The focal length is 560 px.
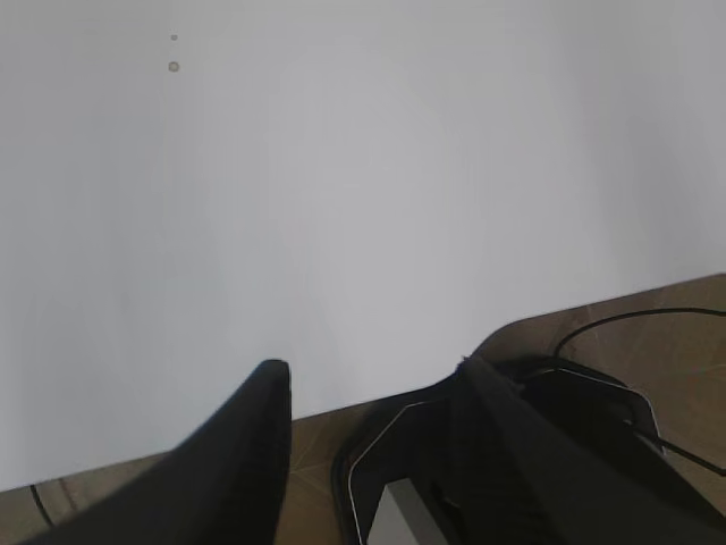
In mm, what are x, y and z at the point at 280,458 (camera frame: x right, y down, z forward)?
(-16, 39, 108)

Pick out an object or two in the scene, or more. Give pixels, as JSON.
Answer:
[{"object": "black cable", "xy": [632, 315]}]

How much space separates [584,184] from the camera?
1.130 feet

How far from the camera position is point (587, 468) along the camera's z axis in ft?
0.253

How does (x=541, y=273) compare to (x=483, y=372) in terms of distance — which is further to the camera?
(x=541, y=273)

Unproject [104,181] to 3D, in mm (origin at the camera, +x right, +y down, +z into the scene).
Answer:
(-146, -41, 318)

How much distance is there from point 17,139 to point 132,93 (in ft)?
0.221

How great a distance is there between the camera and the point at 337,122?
335mm

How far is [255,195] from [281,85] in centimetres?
6.9

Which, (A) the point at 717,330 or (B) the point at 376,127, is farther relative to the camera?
(A) the point at 717,330

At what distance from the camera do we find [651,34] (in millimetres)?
360

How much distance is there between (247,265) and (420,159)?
0.394 ft

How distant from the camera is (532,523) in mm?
71

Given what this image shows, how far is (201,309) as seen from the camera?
0.315 meters

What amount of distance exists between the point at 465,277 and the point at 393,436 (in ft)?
2.092

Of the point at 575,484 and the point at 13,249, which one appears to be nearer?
the point at 575,484

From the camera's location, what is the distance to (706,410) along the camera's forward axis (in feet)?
3.547

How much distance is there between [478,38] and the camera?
1.145 feet
